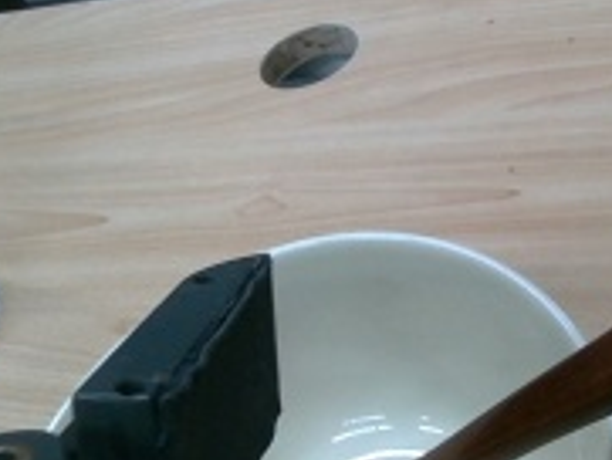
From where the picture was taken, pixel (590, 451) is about 13.0 centimetres away.
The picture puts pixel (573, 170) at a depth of 25.0 centimetres.
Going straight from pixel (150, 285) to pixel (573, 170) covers 16.3 centimetres.
